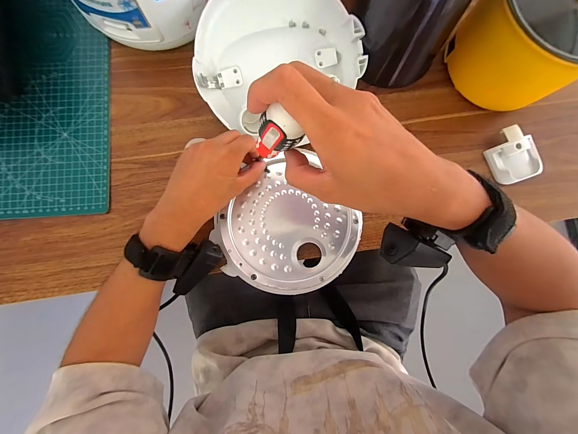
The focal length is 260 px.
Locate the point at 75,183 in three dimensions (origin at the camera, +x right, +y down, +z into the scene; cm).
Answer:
(-29.3, -4.6, 36.4)

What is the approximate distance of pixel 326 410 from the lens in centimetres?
29.4

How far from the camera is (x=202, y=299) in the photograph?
1.678 ft

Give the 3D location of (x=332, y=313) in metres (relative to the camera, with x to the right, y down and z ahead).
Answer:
(0.078, 0.172, 0.471)

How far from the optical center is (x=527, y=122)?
40.3 cm

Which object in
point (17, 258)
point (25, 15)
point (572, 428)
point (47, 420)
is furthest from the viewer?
point (25, 15)

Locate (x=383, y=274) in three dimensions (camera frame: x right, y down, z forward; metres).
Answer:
(0.187, 0.114, 0.525)

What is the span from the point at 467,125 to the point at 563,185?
0.165 metres

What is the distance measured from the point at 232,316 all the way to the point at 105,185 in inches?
12.14

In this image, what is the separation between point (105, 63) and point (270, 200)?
31.7cm

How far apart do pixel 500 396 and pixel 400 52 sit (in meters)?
0.422

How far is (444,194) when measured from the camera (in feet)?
0.573

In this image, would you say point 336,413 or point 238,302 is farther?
point 238,302

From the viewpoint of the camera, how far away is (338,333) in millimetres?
460

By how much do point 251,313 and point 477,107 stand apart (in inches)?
19.99

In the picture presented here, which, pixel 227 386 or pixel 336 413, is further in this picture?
pixel 227 386

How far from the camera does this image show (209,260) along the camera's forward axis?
315 mm

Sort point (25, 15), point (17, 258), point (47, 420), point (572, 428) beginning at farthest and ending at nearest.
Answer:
point (25, 15) → point (17, 258) → point (47, 420) → point (572, 428)

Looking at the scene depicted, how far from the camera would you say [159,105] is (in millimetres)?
382

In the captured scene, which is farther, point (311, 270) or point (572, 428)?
point (311, 270)

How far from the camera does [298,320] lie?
1.510 ft

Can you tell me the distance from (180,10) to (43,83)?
0.232 meters

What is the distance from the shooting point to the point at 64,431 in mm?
236
